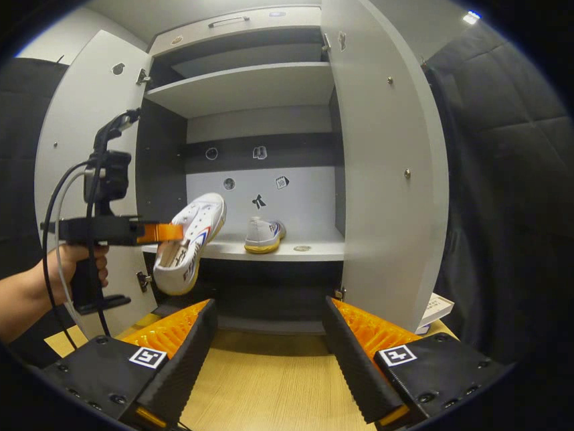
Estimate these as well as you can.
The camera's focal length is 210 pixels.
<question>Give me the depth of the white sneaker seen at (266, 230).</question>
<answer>I'd estimate 15.7 in.</answer>
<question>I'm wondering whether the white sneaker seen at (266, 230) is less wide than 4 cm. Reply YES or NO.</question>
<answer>NO</answer>
